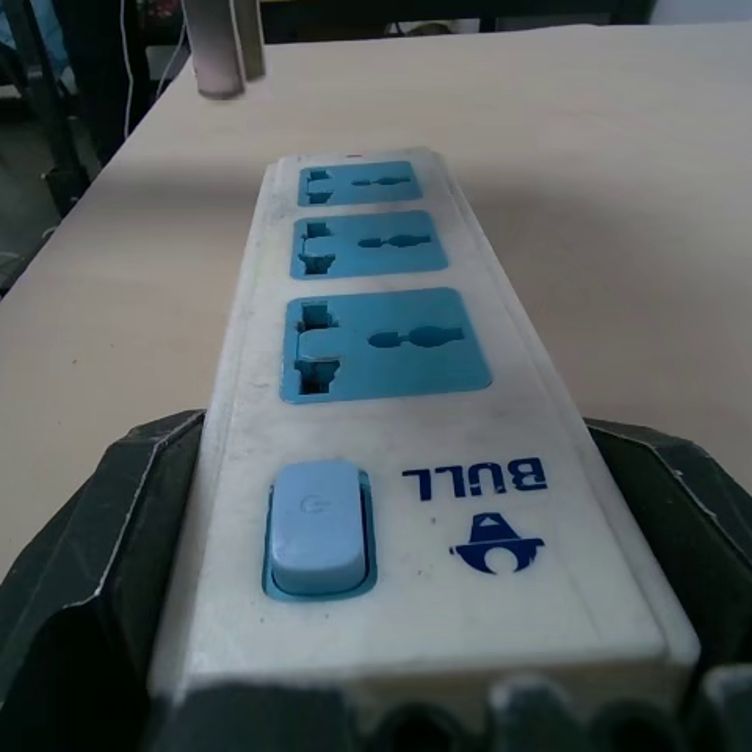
(1) Roughly how long would you say the pale blue switch is?
Solution: 1.6 centimeters
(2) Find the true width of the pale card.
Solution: Not in the image
